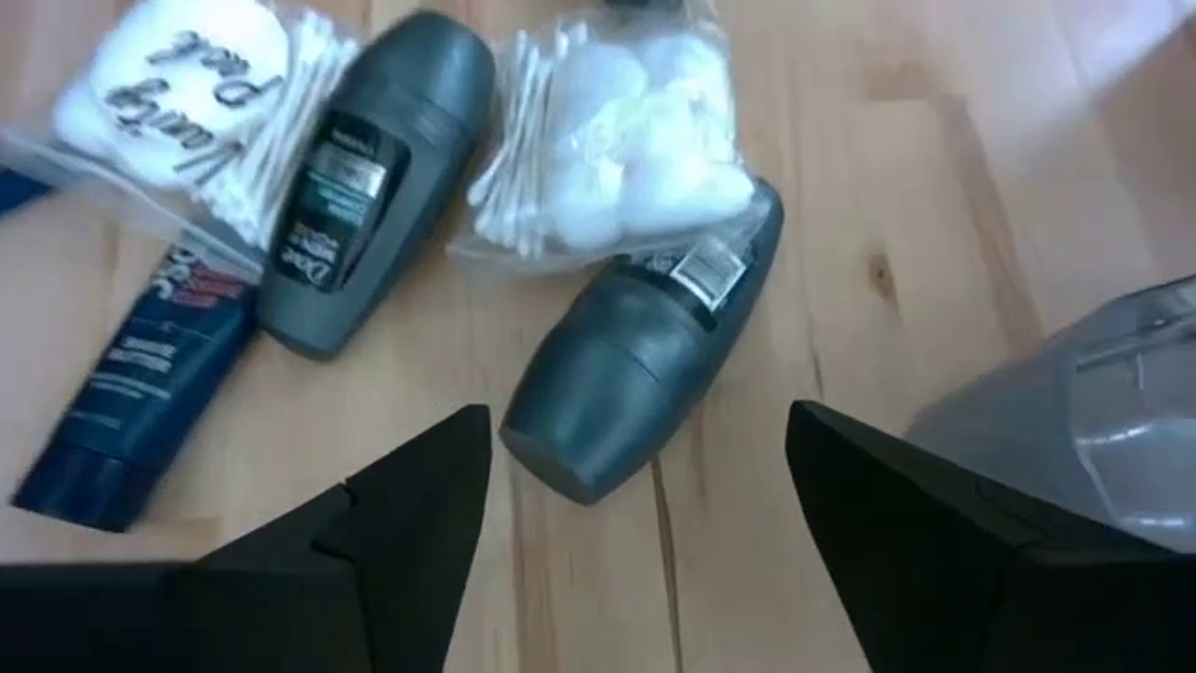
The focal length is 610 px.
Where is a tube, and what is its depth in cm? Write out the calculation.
Location: (180, 343)
Opposite edges: (94, 370), (187, 429)
Apparent span = √((187 − 94)² + (429 − 370)²) = 110 px
True span ≈ 3.0 cm
Distance from the camera = focal length × true span / apparent span = 610 × 3.0 / 110 = 16.6 cm
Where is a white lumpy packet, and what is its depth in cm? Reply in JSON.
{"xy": [172, 131], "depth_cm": 18.9}
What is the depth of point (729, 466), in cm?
18.5
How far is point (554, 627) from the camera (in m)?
0.172
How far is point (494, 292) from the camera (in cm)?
20.2
